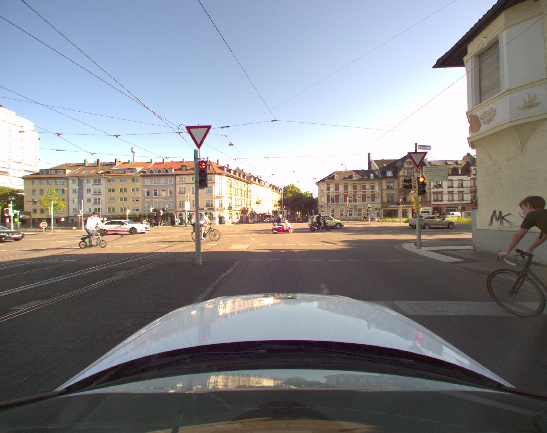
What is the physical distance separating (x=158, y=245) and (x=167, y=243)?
1251 mm

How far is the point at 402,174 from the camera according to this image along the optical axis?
56.5m

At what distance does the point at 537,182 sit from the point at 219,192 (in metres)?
58.1

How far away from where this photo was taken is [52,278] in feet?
16.6

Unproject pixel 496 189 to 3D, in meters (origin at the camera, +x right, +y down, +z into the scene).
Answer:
(7.37, -0.86, 6.89)

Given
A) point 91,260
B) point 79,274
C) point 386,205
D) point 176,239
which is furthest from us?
point 386,205

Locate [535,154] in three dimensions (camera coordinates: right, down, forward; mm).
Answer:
(7322, -1704, 5796)

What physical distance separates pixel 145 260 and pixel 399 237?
1390 cm

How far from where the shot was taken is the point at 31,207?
5897cm

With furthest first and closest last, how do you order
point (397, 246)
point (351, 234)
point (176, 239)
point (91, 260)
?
1. point (351, 234)
2. point (176, 239)
3. point (397, 246)
4. point (91, 260)

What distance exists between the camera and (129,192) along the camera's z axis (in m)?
58.5

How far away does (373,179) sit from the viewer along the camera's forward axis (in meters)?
57.0

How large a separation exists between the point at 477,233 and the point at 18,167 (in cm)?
12701

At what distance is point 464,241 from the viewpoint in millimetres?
10251

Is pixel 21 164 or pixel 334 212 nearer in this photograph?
pixel 334 212

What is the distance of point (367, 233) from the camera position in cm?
1610

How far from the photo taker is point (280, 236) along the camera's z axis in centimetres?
1471

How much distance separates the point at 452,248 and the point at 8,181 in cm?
12412

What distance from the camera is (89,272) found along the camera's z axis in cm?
552

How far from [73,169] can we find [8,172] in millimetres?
37398

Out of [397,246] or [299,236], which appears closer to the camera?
[397,246]

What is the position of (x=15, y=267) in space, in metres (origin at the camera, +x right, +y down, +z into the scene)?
(-8.21, 1.60, 6.41)

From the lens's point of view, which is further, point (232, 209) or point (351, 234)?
point (232, 209)
